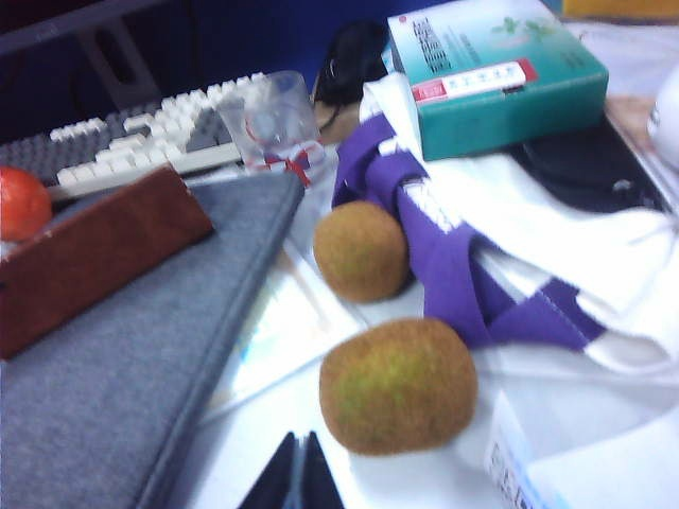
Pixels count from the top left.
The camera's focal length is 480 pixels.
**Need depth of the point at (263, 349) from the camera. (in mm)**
Around 295 millimeters

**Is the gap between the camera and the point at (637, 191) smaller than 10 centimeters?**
Nope

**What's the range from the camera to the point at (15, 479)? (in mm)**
Around 236 millimeters

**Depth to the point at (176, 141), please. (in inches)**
Around 21.1 inches

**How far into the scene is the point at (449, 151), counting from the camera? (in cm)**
Around 30.1 centimeters

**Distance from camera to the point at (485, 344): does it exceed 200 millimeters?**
Yep

